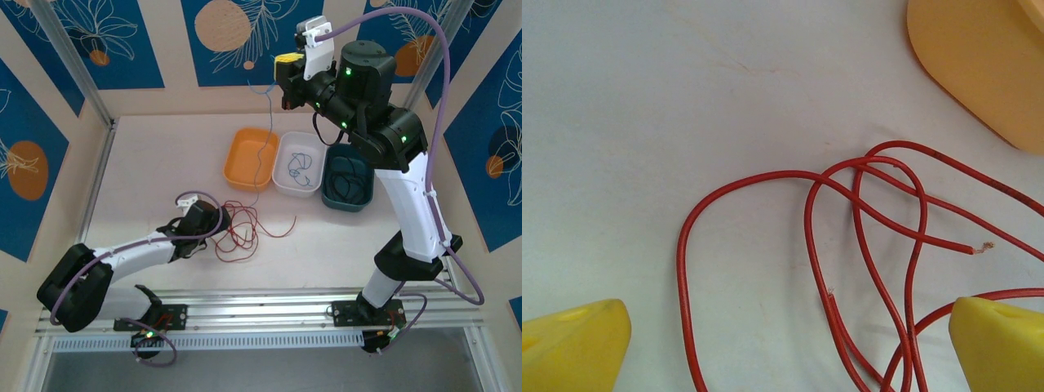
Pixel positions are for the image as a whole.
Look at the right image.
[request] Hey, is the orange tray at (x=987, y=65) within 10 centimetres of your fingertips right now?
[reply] no
